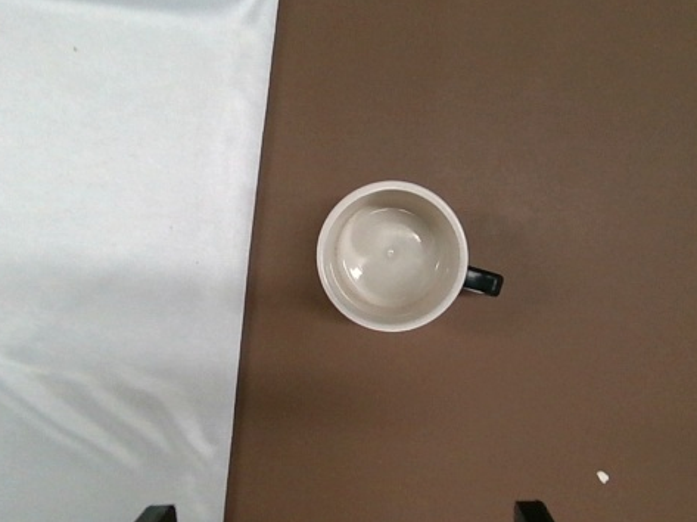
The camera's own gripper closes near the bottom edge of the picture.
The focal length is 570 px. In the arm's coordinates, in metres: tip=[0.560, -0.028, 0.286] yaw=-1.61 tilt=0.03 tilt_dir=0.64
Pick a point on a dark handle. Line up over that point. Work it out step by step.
Dark handle: pixel (484, 282)
Spot straight below the gripper: (374, 343)
Error right in the image ≈ 0.076 m
Error up in the image ≈ 0.052 m
Image right, in the arm's axes = (cos(yaw), sin(yaw)) = (cos(-1.61), sin(-1.61)) = (-0.039, -0.999)
Image up, in the arm's axes = (-sin(yaw), cos(yaw)) = (0.999, -0.039)
Move = error right × image right + error up × image up = 0.076 × (-0.039, -0.999) + 0.052 × (0.999, -0.039) = (0.049, -0.078) m
Target = tip + move = (0.560, -0.028) + (0.049, -0.078) = (0.609, -0.106) m
Distance to move = √(0.049² + (-0.078)²) = 0.092 m
Lined up to begin with (within 0.02 m)? 0.092 ≥ 0.02, so no
